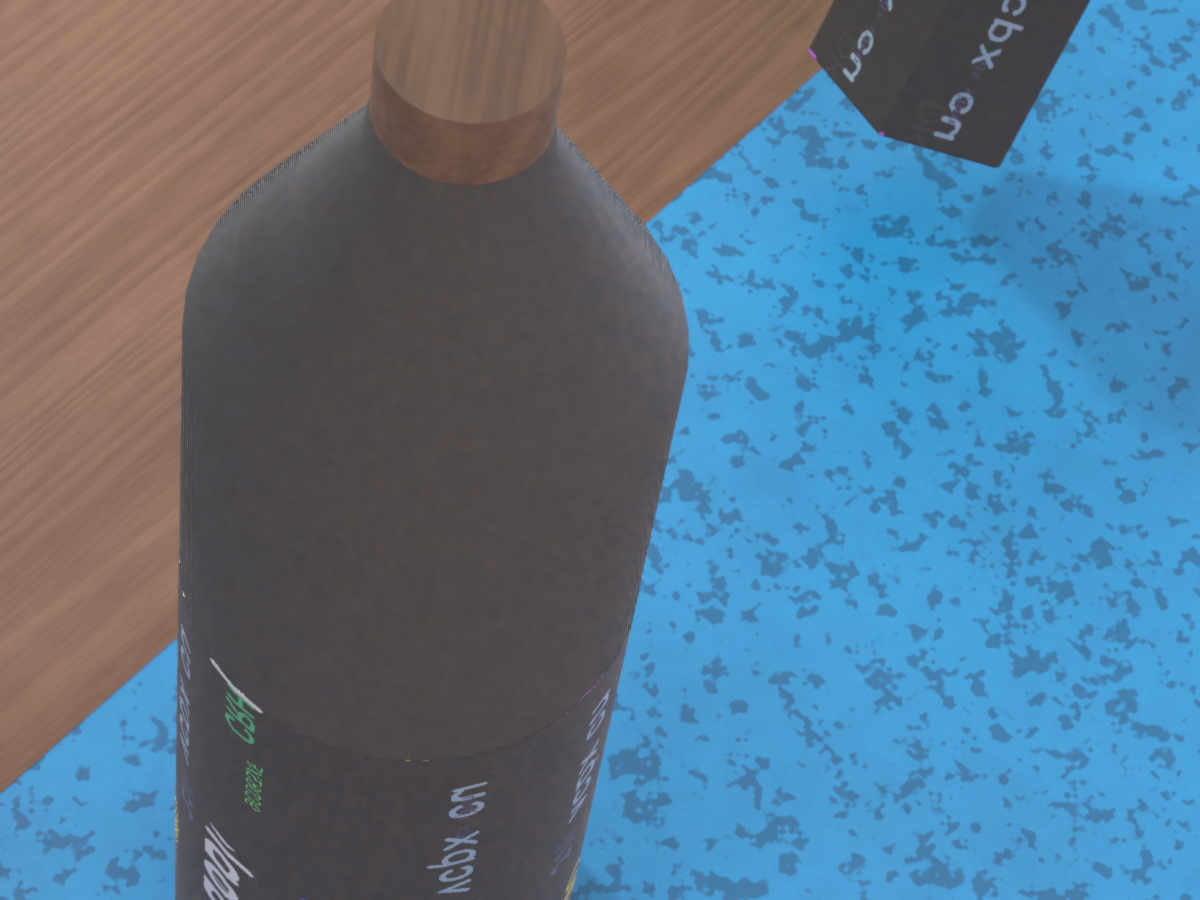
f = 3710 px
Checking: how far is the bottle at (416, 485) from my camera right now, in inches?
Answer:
about 24.1 inches
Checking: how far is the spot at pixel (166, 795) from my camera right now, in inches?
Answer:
about 33.4 inches
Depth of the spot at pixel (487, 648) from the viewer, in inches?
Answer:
about 25.7 inches
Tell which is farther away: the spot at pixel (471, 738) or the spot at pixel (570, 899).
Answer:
the spot at pixel (570, 899)
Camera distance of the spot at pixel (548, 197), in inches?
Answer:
about 23.5 inches
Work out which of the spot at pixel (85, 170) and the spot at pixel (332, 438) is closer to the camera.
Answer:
the spot at pixel (332, 438)
